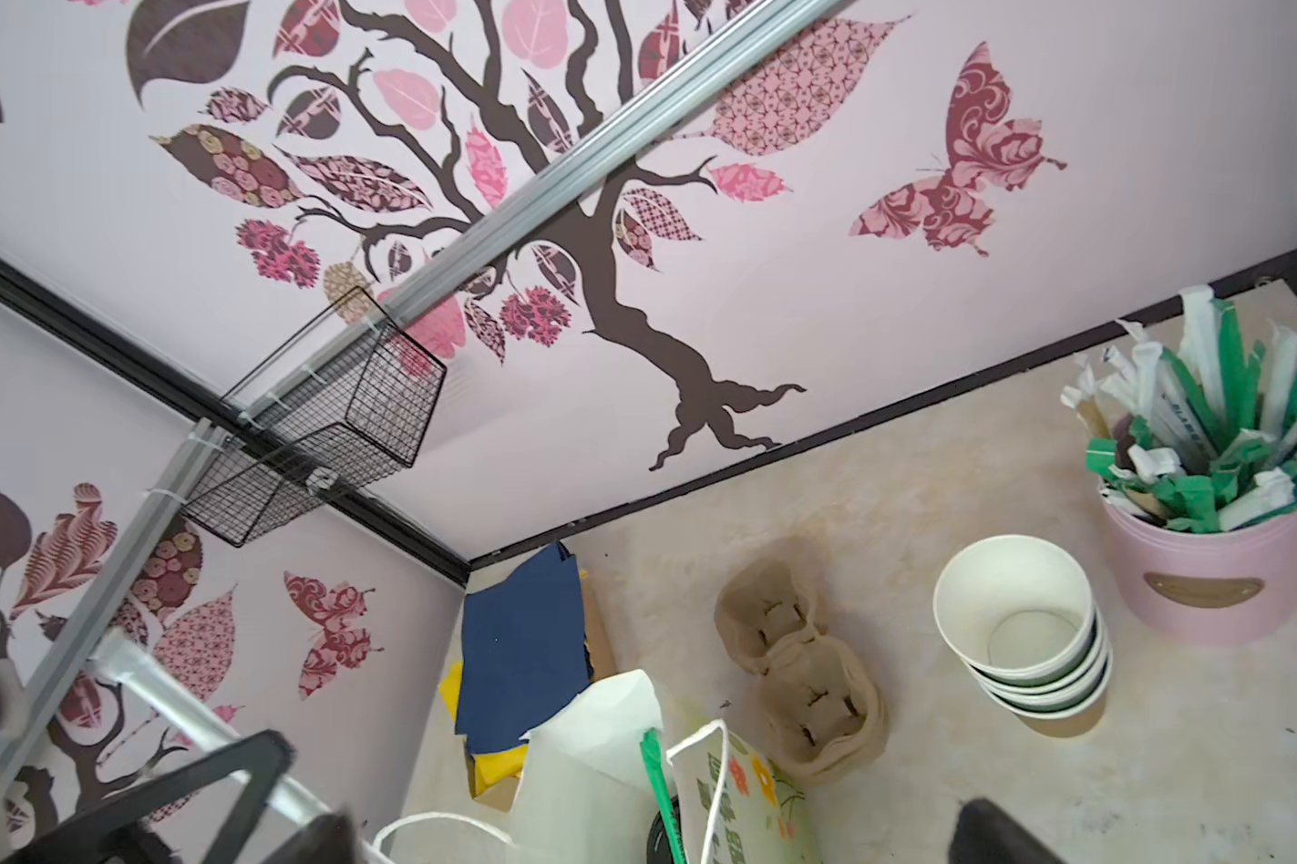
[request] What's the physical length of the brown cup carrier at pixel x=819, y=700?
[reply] About 8.4 inches.
